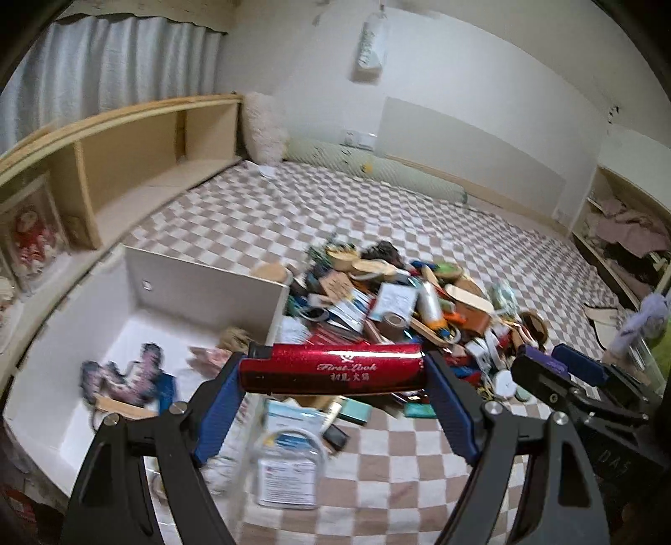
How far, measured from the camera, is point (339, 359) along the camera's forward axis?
4.08 inches

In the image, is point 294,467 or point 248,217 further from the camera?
point 248,217

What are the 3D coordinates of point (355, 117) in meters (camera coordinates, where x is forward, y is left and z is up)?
(1.038, -0.105, 0.815)

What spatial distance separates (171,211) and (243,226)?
21.8 cm

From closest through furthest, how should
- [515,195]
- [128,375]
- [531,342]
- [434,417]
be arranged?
[128,375], [434,417], [531,342], [515,195]

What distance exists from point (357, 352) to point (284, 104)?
1.328 m

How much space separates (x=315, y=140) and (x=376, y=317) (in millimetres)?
1007

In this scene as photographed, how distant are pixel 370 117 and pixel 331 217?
696 millimetres

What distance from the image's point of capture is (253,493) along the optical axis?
0.202 metres

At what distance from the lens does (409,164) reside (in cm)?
113.7

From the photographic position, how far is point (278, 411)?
0.266m

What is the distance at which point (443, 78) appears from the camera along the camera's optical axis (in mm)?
826

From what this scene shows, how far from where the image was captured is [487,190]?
114.4 cm

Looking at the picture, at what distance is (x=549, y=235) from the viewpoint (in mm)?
1071

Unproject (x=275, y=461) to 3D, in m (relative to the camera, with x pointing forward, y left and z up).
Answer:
(0.228, 0.063, -0.189)

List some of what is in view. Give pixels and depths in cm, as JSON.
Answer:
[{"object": "open white box", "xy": [210, 277], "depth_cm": 30.3}, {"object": "glossy red plastic lighter", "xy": [334, 369], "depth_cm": 10.2}]

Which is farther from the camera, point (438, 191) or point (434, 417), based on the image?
point (438, 191)

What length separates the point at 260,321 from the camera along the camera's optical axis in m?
0.336
